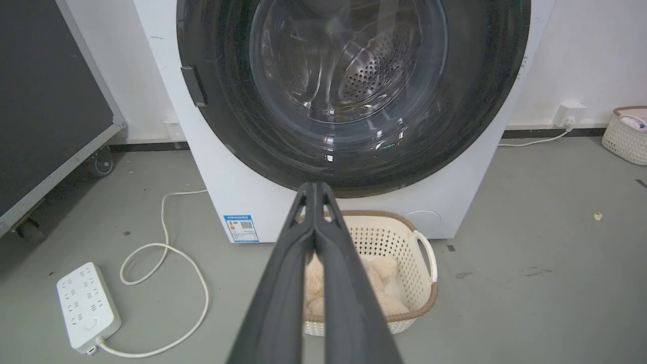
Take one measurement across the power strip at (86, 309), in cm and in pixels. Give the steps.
Physical span ≈ 10.8 cm
Edges: (64, 319), (111, 299)
Apparent span = √((111 - 64)² + (319 - 299)²) = 51 px
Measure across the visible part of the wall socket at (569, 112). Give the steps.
Physical span ≈ 10.5 cm
Edges: (563, 127), (575, 102)
Apparent span = √((575 - 563)² + (127 - 102)²) = 28 px
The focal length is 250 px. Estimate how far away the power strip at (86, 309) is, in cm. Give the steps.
Depth = focal length × physical span / apparent span = 250 × 10.8 / 51 = 52.9 cm
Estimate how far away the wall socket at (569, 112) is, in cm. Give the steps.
Depth = focal length × physical span / apparent span = 250 × 10.5 / 28 = 93.8 cm
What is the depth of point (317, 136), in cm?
48.5
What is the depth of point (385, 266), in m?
0.57
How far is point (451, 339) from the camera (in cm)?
49.2
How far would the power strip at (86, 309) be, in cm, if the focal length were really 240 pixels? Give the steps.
Depth = focal length × physical span / apparent span = 240 × 10.8 / 51 = 50.8 cm
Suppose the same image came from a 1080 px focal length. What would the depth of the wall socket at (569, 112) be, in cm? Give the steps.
Depth = focal length × physical span / apparent span = 1080 × 10.5 / 28 = 405.0 cm
